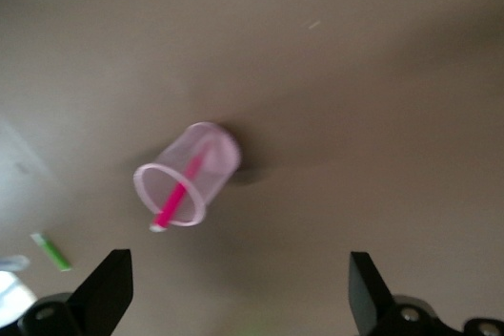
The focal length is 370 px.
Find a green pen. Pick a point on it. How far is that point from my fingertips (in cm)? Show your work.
Where the fingertips would meet: pixel (244, 261), depth ~ 16.4 cm
Green pen: pixel (41, 240), depth ~ 94.3 cm
Forward = object depth - fingertip depth = 94.3 - 16.4 = 77.9 cm
Right of the fingertips ~ -57.7 cm
Down from the fingertips ~ 23.3 cm
Distance = sqrt(forward**2 + right**2 + down**2) = sqrt(77.9**2 + (-57.7)**2 + 23.3**2) = 99.7 cm
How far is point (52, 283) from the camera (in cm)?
110.0
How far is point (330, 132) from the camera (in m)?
0.401
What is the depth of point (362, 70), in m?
0.349
